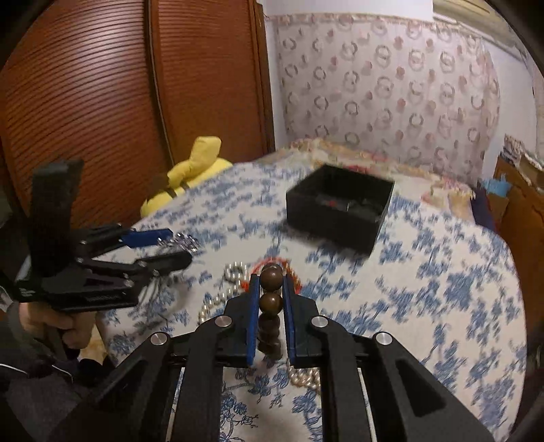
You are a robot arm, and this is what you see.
Is the gap between the camera and the spot at [351, 58] smaller than 1000 millimetres? Reply YES or NO. NO.
Tell me the distance between the camera and the spot at [366, 143]. 1837 millimetres.
Find which of the spot at [407, 290] and the spot at [420, 182] lies farther from the camera. The spot at [420, 182].
How far is the spot at [287, 82] from where the picture was taken? 1865 millimetres.
Is it more than 1400 millimetres from the camera to the spot at [114, 218]? Reply YES or NO. NO.
Estimate the distance between the camera and the spot at [366, 322]. 180 millimetres.
